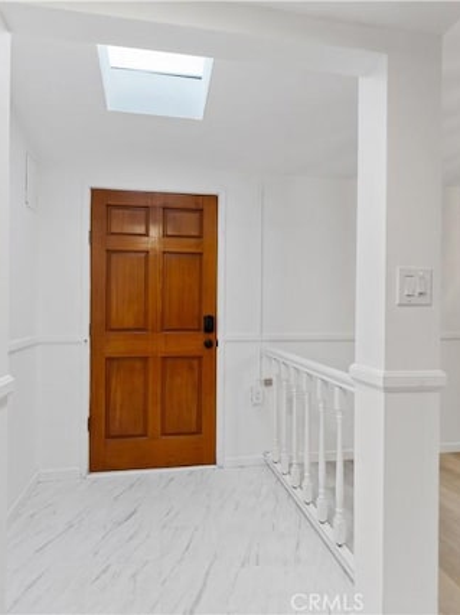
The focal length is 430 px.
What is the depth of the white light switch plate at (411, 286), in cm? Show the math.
Edges: (414, 267), (414, 306)
Physical size ≈ 13.3 cm
Size in the image = 306 − 267 = 39 px
Distance = focal length × physical size ÷ size in the image = 430 × 13.3 ÷ 39 = 146.6 cm
